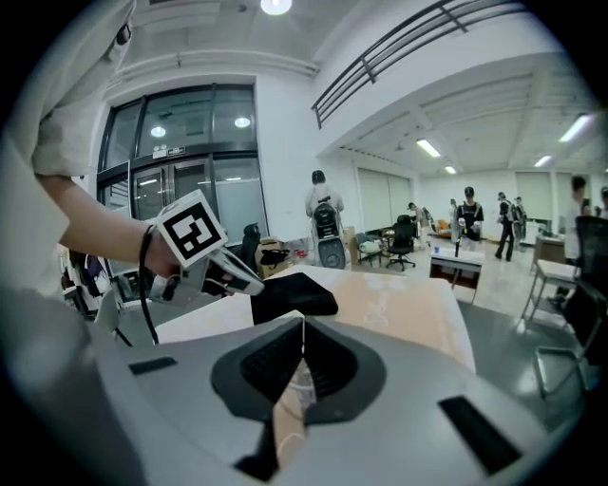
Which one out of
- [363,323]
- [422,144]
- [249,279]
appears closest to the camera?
[249,279]

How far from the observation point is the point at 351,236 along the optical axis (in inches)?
127.15

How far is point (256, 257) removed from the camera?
2135mm

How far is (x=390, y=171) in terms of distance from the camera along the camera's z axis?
3861 millimetres

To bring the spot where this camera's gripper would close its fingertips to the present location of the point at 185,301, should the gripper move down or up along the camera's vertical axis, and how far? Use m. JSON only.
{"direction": "down", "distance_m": 0.028}

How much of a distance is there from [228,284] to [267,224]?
2623 mm

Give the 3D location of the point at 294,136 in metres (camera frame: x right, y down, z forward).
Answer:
(-0.230, -2.230, 2.474)

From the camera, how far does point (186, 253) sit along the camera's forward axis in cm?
13.6

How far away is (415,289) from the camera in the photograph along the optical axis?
380mm

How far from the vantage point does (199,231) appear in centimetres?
14.2

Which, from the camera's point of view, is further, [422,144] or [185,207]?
[422,144]

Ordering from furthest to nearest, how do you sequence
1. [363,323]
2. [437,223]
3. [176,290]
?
[437,223]
[363,323]
[176,290]

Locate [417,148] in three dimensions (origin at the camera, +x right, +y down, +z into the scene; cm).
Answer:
(278.8, -244.6, 261.4)

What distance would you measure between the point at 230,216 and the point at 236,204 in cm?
25.8

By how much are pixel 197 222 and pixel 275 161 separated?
2.787 metres

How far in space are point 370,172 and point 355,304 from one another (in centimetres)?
436.7

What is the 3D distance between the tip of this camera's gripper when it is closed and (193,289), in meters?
0.156

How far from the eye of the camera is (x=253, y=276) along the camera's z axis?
25.3 centimetres

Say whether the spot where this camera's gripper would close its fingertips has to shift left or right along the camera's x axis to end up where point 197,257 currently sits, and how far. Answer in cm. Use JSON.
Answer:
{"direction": "left", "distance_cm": 11.8}

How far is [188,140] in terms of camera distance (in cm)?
183.7

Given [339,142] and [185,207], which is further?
[339,142]

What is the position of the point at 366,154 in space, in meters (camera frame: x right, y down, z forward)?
(1.609, -2.452, 3.257)

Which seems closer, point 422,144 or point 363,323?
point 363,323

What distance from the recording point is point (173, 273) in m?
0.157

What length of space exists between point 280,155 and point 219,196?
138.4 cm

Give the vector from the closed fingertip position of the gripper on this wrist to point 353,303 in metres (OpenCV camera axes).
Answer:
(0.145, 0.109, 0.276)

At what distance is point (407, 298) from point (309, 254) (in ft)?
6.259
